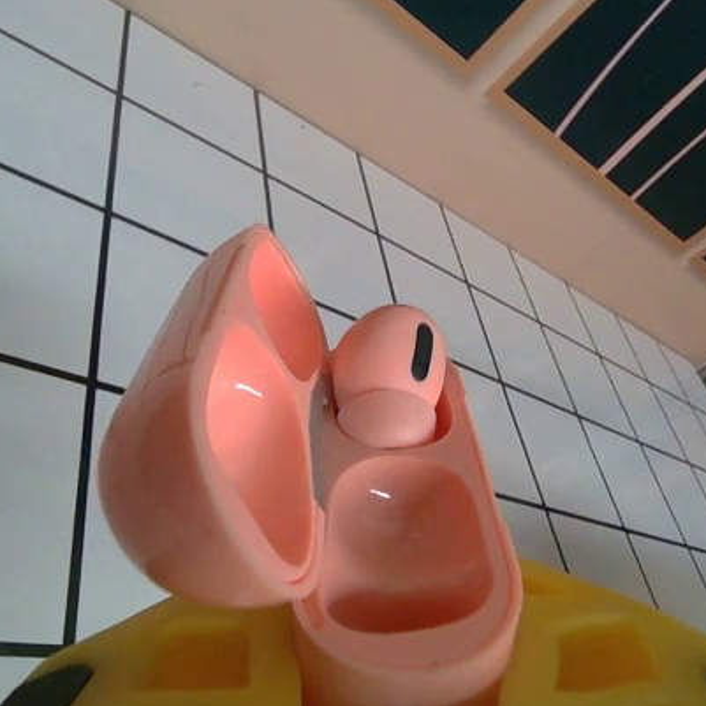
range to the lid at column 206, row 492 (m): 0.06
range to the salmon-pink charging case (m): 0.07
